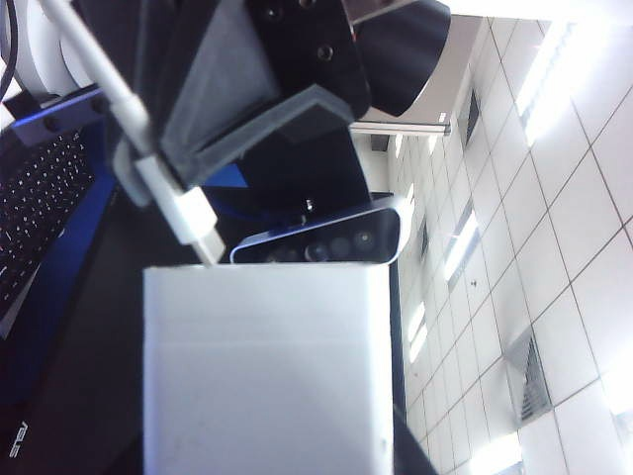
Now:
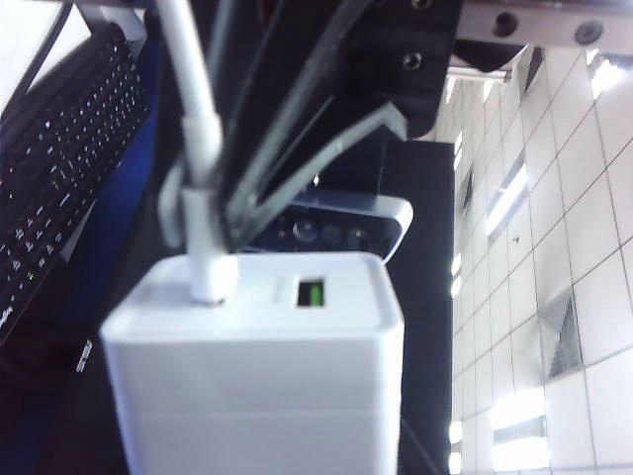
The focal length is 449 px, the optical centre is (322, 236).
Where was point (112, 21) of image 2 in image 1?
[54, 93]
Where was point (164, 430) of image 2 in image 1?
moved
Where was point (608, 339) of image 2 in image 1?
[572, 375]
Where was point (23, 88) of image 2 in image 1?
out of view
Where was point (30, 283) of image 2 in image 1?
out of view
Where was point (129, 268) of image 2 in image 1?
[69, 340]
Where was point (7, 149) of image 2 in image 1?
out of view
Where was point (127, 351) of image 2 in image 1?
moved
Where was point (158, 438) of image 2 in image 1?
moved
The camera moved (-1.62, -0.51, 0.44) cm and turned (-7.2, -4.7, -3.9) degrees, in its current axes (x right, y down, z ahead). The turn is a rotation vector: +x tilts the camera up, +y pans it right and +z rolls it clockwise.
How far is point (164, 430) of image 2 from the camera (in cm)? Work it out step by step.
Match in image 1: it moved, so can't triangulate
Depth by eye ≈ 7.3 cm
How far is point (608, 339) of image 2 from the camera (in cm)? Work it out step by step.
Match in image 1: (572, 375)
Lens distortion: small
Without the rotation = (572, 375) rotated by (7.2, 4.7, 3.9) degrees = (605, 338)
Disparity in x = 605 - 608 = -3 px, too small to triangulate
Depth by eye ≈ 277.7 cm
